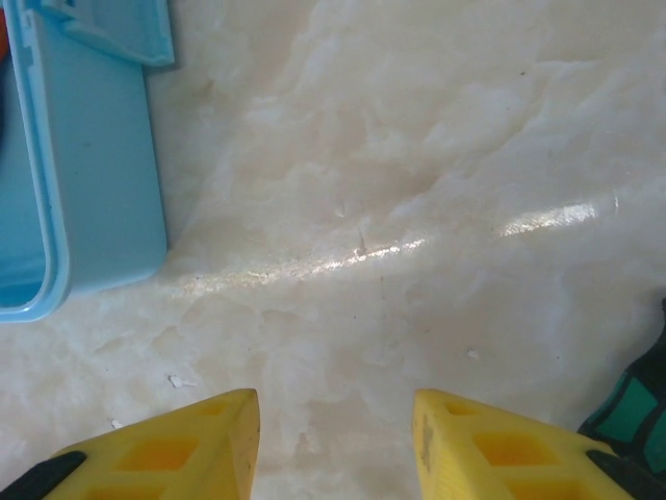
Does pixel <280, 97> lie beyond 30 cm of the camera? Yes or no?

no

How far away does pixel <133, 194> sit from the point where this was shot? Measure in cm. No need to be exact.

19 cm

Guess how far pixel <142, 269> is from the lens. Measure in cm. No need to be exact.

19 cm

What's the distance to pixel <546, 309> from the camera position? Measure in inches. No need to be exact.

7 in

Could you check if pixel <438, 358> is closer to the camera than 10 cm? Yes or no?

no

